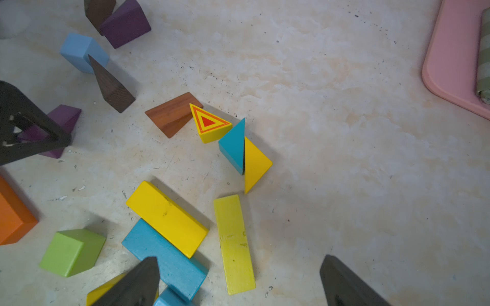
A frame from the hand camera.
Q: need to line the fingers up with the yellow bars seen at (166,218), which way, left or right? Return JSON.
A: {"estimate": "left"}
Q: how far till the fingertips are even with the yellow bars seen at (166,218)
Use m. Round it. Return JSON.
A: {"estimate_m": 0.07}
